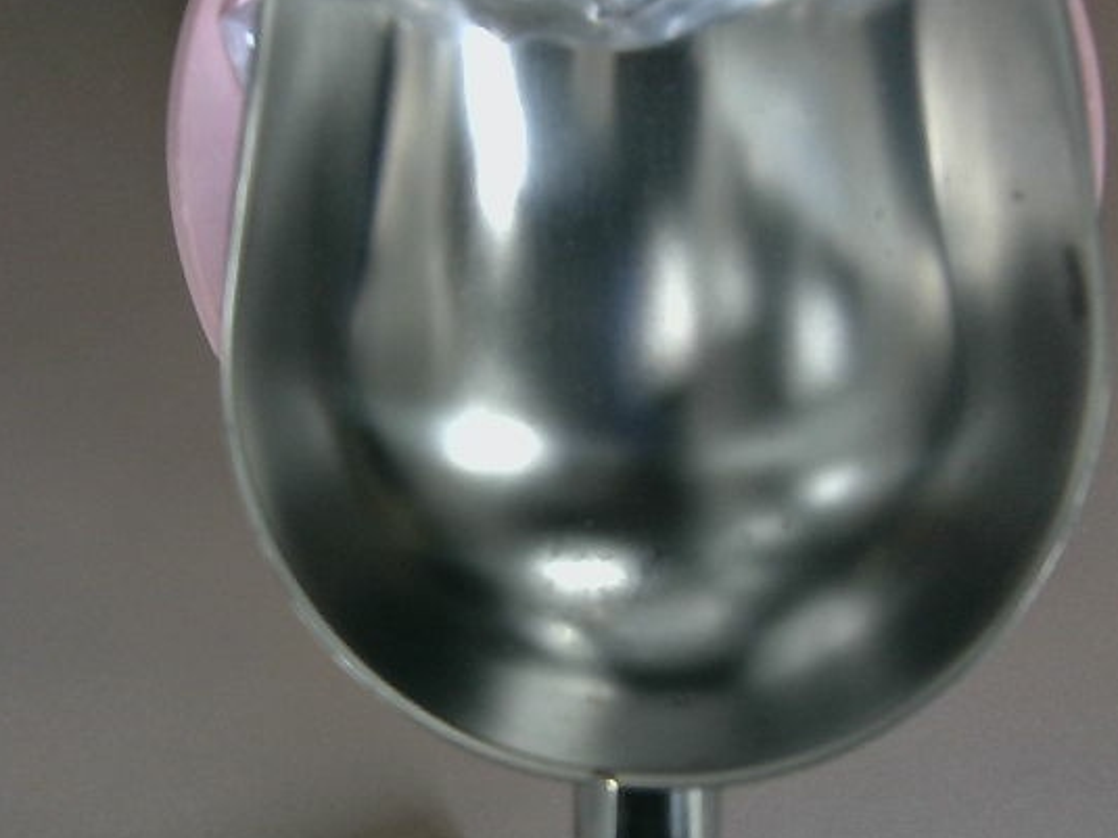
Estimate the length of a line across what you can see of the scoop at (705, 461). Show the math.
True size: about 12.4 cm
Edges: (237, 461), (1091, 461)
Size in the image = 1091 - 237 = 854 px
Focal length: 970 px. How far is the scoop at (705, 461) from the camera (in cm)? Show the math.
Distance = focal length * true size / size in the image = 970 * 12.4 / 854 = 14.1 cm
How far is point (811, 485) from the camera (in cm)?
13.7
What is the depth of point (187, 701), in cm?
30.2
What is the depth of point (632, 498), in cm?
13.6
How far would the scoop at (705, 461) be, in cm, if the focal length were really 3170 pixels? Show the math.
Distance = focal length * true size / size in the image = 3170 * 12.4 / 854 = 46.0 cm
